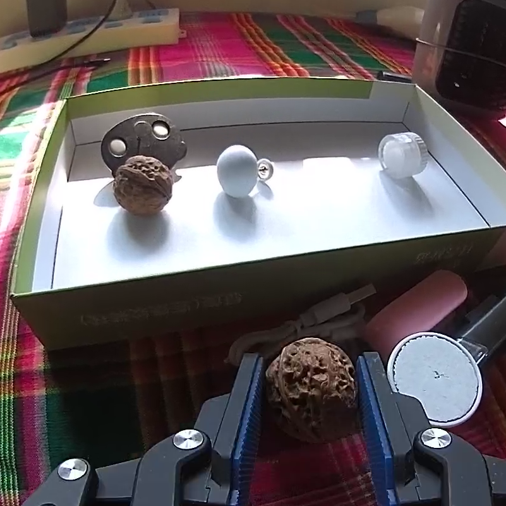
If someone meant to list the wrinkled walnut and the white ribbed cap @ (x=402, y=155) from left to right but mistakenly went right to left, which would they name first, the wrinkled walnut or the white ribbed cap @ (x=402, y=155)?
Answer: the white ribbed cap
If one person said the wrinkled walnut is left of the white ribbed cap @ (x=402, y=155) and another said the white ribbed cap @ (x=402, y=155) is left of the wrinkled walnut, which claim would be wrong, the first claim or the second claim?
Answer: the second claim
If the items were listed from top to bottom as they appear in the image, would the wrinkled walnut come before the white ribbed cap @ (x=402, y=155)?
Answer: no
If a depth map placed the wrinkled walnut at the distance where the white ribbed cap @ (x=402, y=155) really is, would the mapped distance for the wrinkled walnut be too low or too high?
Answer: too high
